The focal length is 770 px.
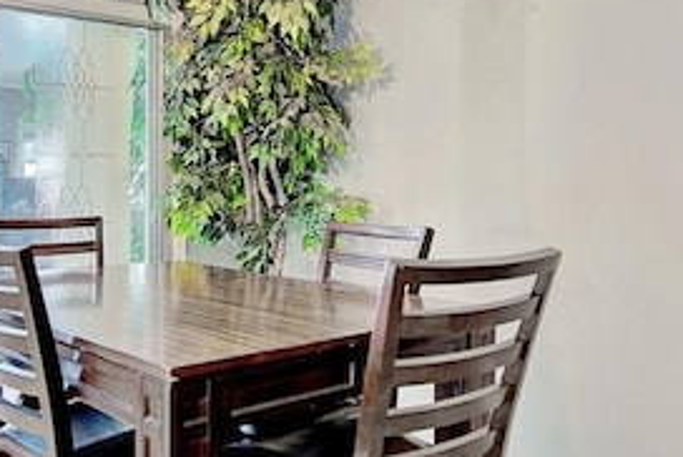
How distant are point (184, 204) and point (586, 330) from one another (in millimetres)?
1758

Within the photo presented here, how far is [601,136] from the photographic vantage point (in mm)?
2857

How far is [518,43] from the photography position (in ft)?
10.1

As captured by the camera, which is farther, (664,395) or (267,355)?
(664,395)

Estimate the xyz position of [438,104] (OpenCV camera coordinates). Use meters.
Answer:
(0.41, -0.54, 3.36)

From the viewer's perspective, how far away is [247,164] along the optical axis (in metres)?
3.50

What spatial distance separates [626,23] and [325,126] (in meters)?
1.27

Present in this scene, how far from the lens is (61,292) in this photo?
2080 millimetres

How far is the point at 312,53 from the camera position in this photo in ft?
11.1

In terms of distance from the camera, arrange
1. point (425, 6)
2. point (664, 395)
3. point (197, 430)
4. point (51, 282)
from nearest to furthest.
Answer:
point (197, 430), point (51, 282), point (664, 395), point (425, 6)

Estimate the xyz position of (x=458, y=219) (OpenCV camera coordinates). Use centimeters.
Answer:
(48, -5, 333)

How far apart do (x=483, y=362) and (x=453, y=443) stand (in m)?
0.18

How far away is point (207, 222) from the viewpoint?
11.5ft

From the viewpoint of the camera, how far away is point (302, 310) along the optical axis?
6.26 ft

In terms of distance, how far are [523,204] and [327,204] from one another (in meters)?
0.90

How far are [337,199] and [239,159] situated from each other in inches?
19.1

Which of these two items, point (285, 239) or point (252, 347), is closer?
point (252, 347)

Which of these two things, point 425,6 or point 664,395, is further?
point 425,6

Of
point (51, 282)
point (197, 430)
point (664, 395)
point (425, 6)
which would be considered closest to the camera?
point (197, 430)

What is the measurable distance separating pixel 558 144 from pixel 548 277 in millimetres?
1588

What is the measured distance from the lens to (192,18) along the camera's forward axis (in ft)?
10.6

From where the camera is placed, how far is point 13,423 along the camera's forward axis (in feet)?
5.38

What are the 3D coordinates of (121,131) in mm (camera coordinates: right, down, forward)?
(-1098, -484, 3724)
